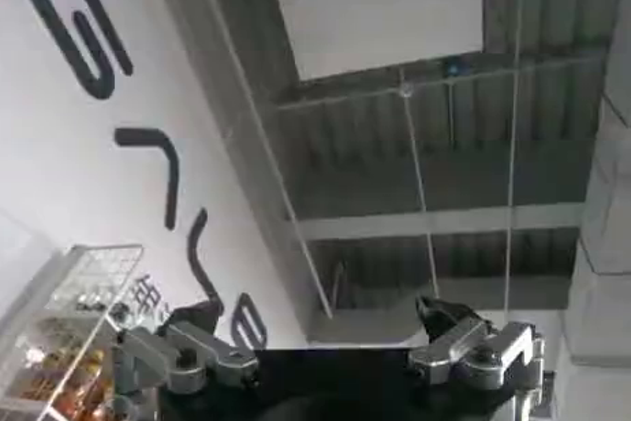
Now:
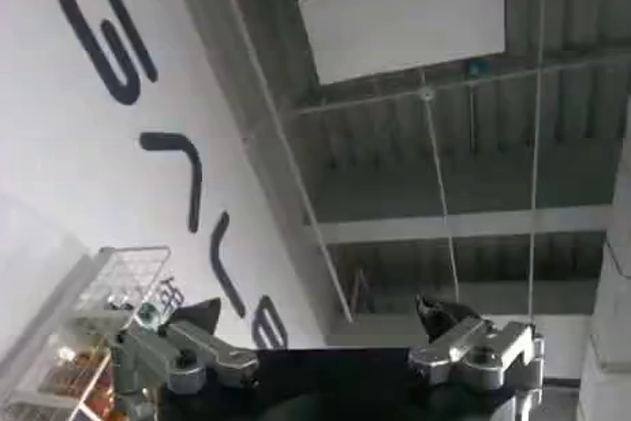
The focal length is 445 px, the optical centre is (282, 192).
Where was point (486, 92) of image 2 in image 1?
[465, 90]
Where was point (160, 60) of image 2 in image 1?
[135, 53]
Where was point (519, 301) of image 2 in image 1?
[496, 296]
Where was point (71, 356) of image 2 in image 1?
[40, 357]
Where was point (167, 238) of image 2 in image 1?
[141, 235]
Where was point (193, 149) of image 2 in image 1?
[169, 145]
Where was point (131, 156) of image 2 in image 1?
[105, 153]
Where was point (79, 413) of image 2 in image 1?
[47, 416]
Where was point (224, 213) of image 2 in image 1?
[202, 210]
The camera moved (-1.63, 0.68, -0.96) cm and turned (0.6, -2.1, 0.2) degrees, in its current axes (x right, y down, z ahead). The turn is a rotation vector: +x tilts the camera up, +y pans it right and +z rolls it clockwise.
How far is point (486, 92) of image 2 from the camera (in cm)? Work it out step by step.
Match in image 1: (465, 90)
Lens distortion: small
Without the rotation = (465, 90) rotated by (-0.6, 2.1, -0.2) degrees = (484, 93)
Disparity in x = 484 - 486 = -2 px, too small to triangulate
Depth: about 202.0 cm
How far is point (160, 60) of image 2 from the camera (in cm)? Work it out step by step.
Match in image 1: (135, 53)
Lens distortion: small
Without the rotation = (135, 53) rotated by (-0.6, 2.1, -0.2) degrees = (153, 60)
Disparity in x = 153 - 160 = -7 px, too small to triangulate
Depth: about 130.5 cm
